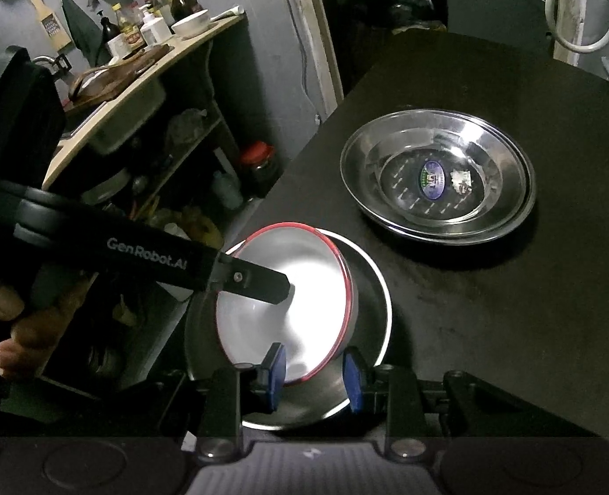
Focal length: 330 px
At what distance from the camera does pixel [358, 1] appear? The estimated depth of pixel [358, 1] from the camera is 138.6 centimeters.
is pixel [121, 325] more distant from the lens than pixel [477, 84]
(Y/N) Y
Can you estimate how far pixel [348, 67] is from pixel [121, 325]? Between pixel [121, 325] and pixel [348, 67], the distance is 135.1 centimeters.
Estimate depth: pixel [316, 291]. The depth of pixel [316, 291] is 16.9 centimeters.
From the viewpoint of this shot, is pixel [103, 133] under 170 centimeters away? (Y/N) Y
